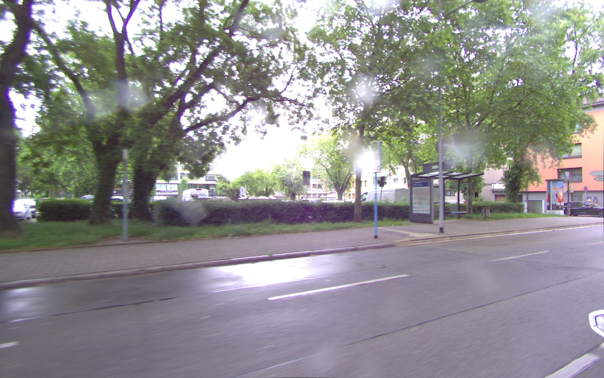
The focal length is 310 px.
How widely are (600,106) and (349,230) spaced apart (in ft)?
132

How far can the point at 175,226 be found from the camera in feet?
35.9

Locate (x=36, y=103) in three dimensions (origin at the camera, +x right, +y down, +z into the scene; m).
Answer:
(-13.56, -4.26, 15.70)

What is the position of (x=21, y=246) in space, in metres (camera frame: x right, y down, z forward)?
(-7.58, 1.41, 8.29)

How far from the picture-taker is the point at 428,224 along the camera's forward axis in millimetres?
14781

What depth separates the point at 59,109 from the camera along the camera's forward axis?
49.6 ft

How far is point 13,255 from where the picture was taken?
24.5ft

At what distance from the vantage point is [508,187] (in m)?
27.6

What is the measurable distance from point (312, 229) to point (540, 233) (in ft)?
31.2

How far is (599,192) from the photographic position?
3512cm

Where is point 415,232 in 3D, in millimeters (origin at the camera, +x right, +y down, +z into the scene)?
(4403, 1551, 12240)

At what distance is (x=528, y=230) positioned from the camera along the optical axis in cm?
1440

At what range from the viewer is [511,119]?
62.9 feet

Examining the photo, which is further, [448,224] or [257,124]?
[257,124]

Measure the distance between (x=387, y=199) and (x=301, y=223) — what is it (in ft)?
27.8

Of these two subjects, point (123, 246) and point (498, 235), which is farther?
point (498, 235)

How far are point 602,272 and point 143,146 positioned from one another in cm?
1273

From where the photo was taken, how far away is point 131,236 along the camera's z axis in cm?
1038

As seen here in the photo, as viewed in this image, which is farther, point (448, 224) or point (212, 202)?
point (448, 224)

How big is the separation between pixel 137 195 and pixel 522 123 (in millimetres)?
22367

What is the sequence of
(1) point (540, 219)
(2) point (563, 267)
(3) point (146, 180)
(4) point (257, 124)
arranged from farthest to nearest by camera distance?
(4) point (257, 124) → (1) point (540, 219) → (3) point (146, 180) → (2) point (563, 267)

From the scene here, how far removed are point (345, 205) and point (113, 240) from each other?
1160 cm

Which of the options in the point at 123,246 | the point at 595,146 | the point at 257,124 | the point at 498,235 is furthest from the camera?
the point at 595,146
